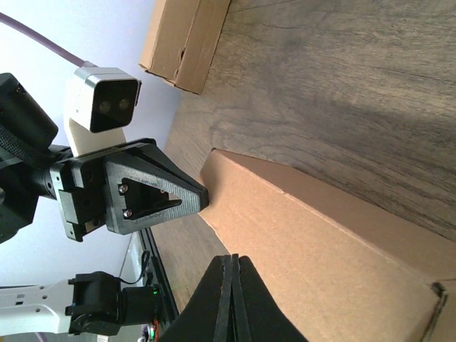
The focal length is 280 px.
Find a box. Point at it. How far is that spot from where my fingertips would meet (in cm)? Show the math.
Where the fingertips would meet: pixel (231, 271), depth ~ 9.5 cm
Box: pixel (184, 31), depth ~ 46.8 cm
Ahead = object depth - fingertip depth = 46.8 - 9.5 = 37.3 cm
Right of the fingertips ~ -7.4 cm
Down from the fingertips ~ -27.0 cm
Distance = sqrt(ahead**2 + right**2 + down**2) = sqrt(37.3**2 + (-7.4)**2 + (-27.0)**2) = 46.6 cm
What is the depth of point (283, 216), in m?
0.15
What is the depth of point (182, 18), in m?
0.46
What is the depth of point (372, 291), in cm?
9.6
